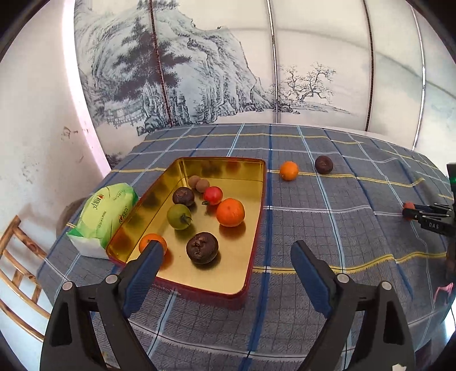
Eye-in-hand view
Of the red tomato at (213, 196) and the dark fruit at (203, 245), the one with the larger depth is the red tomato.
